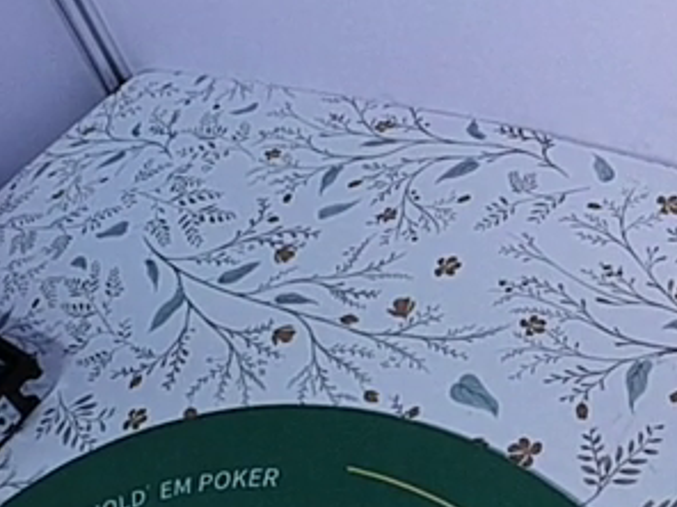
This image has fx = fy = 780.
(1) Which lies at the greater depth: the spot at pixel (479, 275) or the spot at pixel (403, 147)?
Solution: the spot at pixel (403, 147)
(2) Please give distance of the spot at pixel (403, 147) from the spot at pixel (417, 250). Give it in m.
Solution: around 0.114 meters
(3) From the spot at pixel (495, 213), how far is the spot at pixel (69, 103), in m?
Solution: around 0.568 meters
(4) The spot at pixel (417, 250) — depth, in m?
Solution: around 0.492 meters
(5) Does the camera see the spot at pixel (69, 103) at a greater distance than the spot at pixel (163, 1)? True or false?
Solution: true
